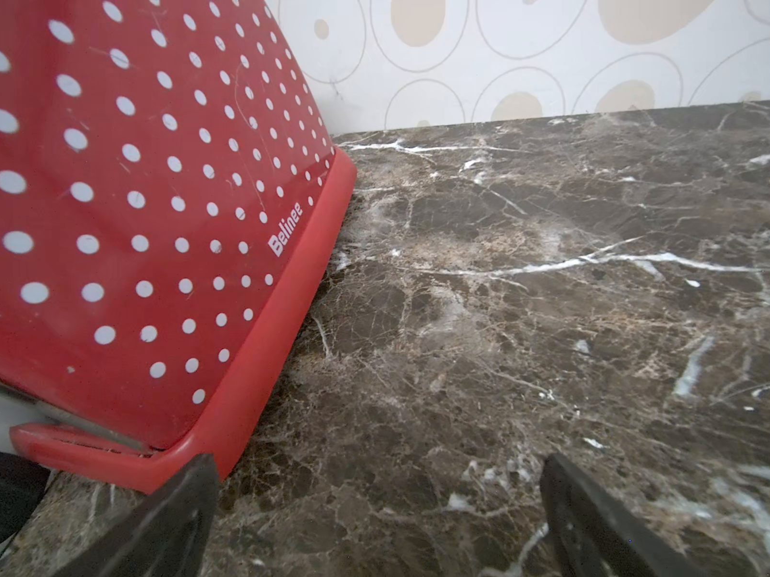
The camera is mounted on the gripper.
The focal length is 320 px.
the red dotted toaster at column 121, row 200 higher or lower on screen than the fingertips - Higher.
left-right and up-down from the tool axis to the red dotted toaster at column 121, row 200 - 10 cm to the left and 6 cm up.
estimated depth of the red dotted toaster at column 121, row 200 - 12 cm.
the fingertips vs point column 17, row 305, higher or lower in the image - Lower.
